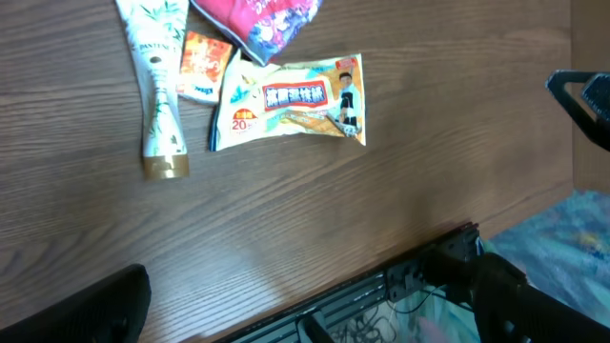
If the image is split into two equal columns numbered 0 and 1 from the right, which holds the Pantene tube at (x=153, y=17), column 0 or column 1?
Column 1
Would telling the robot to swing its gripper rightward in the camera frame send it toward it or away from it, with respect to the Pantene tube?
Away from it
